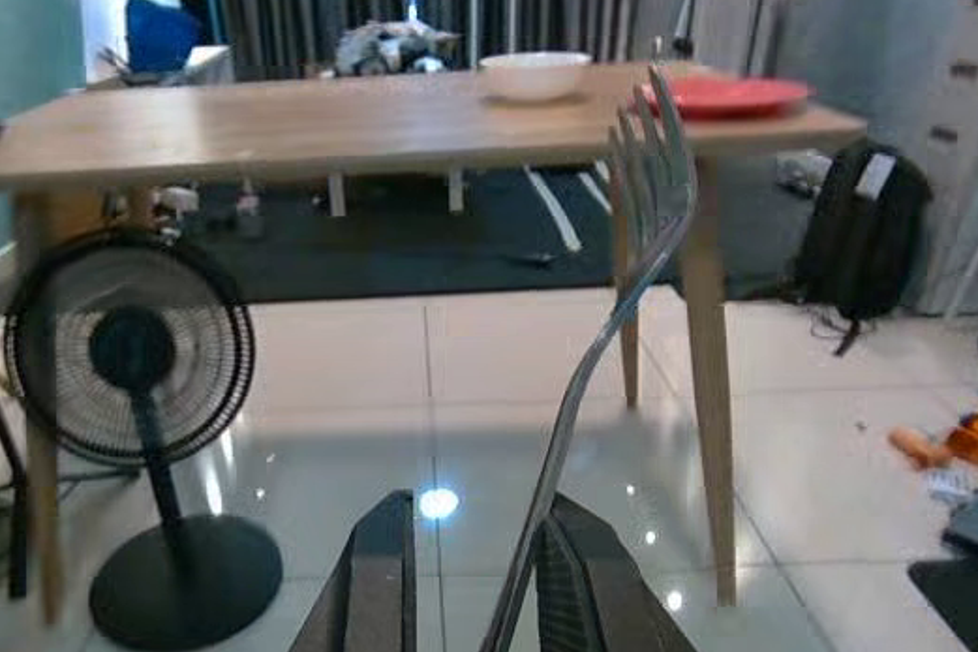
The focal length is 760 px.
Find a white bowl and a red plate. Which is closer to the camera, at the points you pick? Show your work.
White bowl: at (534, 76), depth ≈ 93.2 cm
Red plate: at (723, 94), depth ≈ 84.6 cm
Depths: 84.6 < 93.2
Answer: red plate
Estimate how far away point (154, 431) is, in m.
0.978
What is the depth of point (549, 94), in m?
0.954
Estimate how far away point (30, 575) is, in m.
1.208
